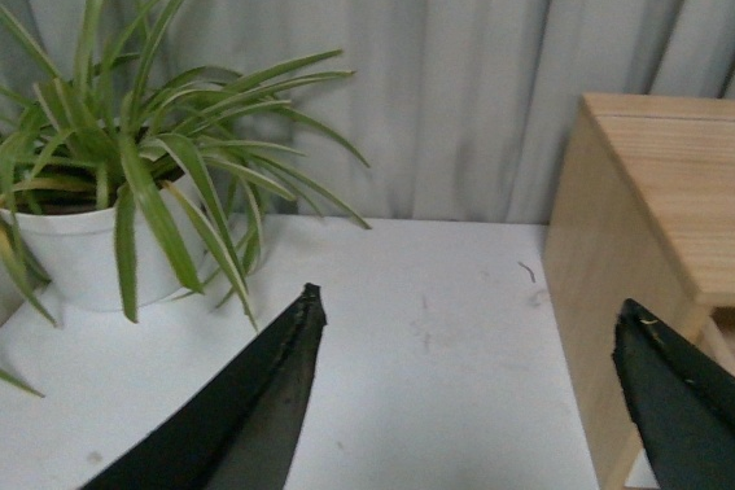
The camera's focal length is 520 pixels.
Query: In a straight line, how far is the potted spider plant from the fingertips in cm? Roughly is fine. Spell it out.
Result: Thirty-nine centimetres
